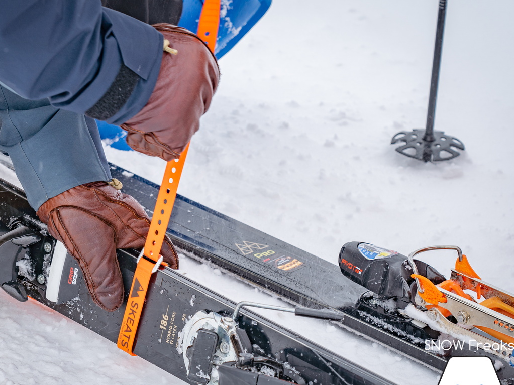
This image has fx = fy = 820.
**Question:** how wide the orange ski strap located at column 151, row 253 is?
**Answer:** About 23 millimeters

